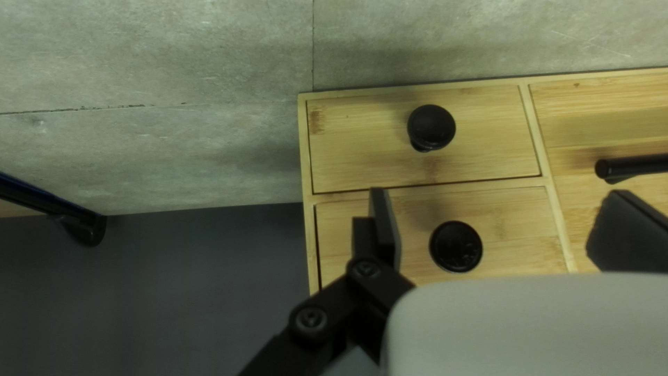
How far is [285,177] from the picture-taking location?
45.4 cm

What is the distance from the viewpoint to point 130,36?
0.665 ft

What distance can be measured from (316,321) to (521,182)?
204 mm

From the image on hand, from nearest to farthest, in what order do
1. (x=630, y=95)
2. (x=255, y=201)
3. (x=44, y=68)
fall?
(x=44, y=68) < (x=630, y=95) < (x=255, y=201)

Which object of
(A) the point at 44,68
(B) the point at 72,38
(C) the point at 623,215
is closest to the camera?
(C) the point at 623,215

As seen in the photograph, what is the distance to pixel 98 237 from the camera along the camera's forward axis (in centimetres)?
53.7

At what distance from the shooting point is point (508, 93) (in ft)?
0.877

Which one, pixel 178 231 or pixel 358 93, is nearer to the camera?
pixel 358 93

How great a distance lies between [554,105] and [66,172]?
0.447 meters

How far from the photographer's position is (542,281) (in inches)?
3.12

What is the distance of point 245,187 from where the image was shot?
0.480 meters

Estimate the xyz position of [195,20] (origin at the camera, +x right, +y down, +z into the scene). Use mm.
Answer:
(-73, -89, 197)

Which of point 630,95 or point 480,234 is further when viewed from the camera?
point 630,95

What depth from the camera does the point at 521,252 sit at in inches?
9.26

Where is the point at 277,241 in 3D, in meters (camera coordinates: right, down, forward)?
(-0.089, 0.082, 0.588)

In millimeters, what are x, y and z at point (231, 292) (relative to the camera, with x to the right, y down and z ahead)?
(-156, 157, 568)

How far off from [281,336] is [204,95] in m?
0.215

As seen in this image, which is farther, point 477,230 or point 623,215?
point 477,230

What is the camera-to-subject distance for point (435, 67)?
0.846ft

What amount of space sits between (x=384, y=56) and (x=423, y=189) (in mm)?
90

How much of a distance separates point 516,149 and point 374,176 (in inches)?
3.94

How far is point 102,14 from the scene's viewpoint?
187 millimetres

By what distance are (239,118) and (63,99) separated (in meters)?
0.119
